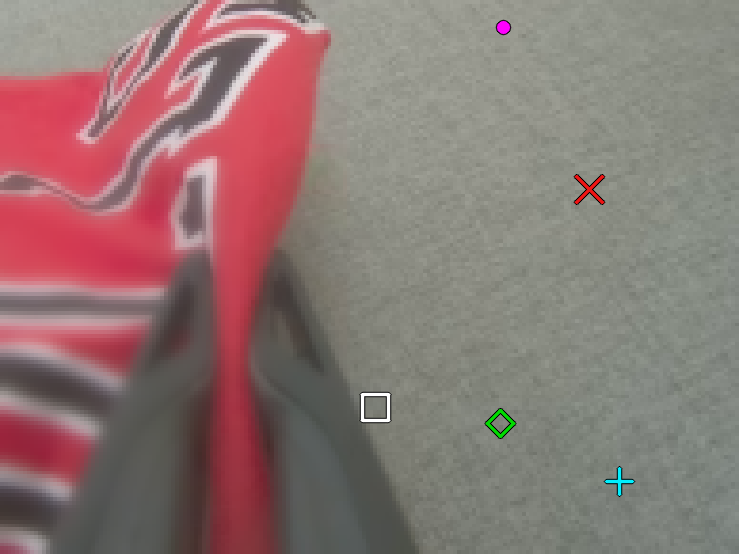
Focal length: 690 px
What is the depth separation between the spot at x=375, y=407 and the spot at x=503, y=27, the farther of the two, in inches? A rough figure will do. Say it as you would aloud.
three inches

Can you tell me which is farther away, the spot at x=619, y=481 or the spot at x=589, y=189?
the spot at x=589, y=189

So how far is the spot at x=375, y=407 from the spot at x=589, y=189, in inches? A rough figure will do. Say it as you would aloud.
three inches

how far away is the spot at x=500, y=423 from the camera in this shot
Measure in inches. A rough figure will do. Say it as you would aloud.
five inches

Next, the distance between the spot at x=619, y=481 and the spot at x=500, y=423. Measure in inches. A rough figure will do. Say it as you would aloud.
one inch

